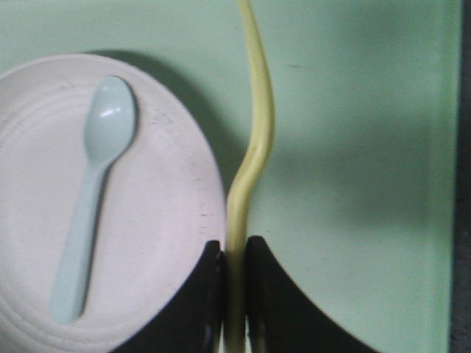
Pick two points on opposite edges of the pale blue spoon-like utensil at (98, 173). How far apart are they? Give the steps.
True size ≈ 15.6 cm
Endpoints: (61, 323), (122, 79)
Size in the image = √((122 - 61)² + (323 - 79)²) = 252 px
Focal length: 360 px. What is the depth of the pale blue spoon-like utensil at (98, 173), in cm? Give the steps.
Depth = focal length × true size / size in the image = 360 × 15.6 / 252 = 22.3 cm
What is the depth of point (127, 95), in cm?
21.4
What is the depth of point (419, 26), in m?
0.20
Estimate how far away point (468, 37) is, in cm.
19.8
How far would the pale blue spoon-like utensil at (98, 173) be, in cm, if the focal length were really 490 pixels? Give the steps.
Depth = focal length × true size / size in the image = 490 × 15.6 / 252 = 30.3 cm
